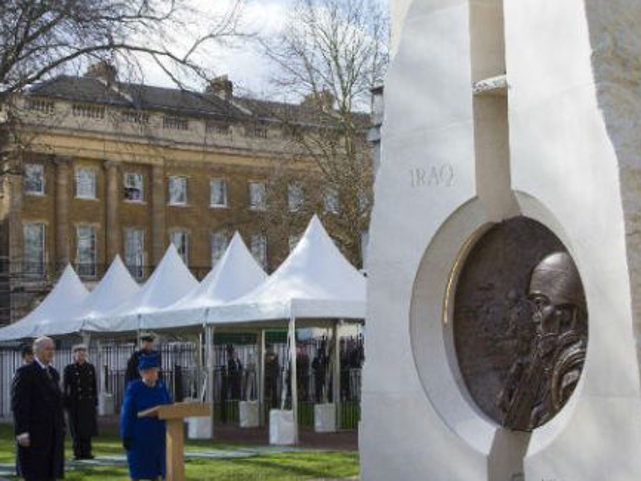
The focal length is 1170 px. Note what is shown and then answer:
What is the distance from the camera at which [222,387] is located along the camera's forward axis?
32.3 meters

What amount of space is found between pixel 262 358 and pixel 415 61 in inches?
622

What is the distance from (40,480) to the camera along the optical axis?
1268cm

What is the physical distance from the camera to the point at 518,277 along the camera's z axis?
1051 centimetres

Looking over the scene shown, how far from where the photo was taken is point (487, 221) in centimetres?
1086

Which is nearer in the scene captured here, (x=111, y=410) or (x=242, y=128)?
(x=111, y=410)

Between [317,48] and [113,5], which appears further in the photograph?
[317,48]

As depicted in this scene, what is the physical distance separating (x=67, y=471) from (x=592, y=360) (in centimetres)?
1149

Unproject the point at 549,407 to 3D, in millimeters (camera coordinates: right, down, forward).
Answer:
(1981, 1447, 9992)

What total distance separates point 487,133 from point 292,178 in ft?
114

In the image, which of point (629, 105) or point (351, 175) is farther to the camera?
point (351, 175)

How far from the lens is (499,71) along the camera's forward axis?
1109 centimetres

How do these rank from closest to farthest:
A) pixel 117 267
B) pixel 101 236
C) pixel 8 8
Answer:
pixel 8 8 → pixel 117 267 → pixel 101 236

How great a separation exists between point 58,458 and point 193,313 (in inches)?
457

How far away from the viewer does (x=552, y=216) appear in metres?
9.96

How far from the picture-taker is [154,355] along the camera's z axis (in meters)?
14.1

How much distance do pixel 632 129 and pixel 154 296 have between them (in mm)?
19147

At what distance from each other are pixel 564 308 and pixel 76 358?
539 inches

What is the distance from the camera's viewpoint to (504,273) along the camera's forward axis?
10.7 m

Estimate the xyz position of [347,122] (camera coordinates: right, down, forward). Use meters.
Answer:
(0.97, -4.33, 42.58)

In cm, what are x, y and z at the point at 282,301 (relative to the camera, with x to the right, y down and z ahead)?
(-72, 114, 2199)

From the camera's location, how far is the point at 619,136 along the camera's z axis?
368 inches

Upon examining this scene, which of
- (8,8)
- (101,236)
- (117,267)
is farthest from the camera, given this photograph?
(101,236)
